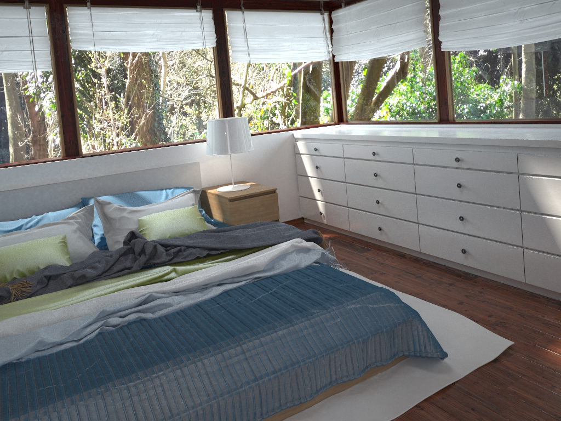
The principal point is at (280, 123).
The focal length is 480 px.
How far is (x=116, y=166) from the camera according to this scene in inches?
150

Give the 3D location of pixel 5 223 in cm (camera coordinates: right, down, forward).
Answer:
(-184, 67, 319)

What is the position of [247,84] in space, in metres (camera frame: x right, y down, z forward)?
(-0.32, -0.37, 4.56)

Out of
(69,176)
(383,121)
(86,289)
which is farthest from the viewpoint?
(383,121)

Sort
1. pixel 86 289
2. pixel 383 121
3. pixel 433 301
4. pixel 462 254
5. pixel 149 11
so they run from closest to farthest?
pixel 86 289, pixel 433 301, pixel 462 254, pixel 149 11, pixel 383 121

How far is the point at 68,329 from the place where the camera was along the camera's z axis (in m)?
1.95

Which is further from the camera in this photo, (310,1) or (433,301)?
(310,1)

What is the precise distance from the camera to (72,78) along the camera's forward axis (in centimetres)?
375

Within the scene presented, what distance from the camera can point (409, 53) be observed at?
13.9 ft

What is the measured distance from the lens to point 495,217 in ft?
9.31

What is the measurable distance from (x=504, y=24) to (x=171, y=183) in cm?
282

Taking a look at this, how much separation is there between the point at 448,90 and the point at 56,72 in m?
3.11

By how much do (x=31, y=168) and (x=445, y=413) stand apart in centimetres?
307

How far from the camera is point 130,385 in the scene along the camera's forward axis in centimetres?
163

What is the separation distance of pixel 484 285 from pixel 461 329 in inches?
24.4

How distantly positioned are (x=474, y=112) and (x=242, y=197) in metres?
1.92

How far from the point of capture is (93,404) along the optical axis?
1.55m

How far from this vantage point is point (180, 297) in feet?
7.35

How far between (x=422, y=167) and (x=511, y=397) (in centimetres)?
164

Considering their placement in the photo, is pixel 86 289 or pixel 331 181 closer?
pixel 86 289

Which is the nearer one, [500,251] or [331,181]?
[500,251]

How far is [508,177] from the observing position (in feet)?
8.98

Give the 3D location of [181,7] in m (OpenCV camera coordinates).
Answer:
(-0.88, -1.02, 4.21)
